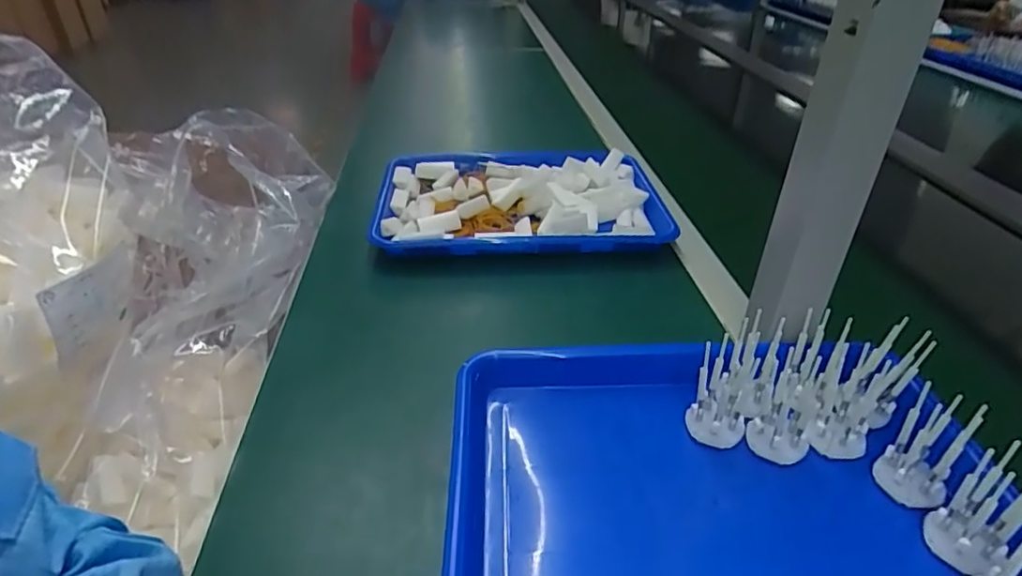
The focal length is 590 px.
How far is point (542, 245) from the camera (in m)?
0.697
